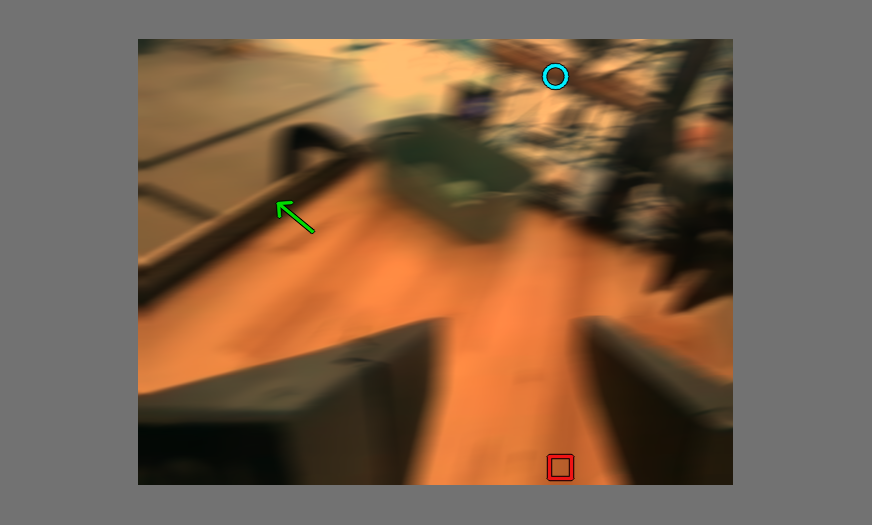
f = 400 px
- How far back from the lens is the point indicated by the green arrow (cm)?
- 45.3 centimetres
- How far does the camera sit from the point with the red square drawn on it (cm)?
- 29.0 centimetres
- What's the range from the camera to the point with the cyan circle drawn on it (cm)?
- 164.5 centimetres
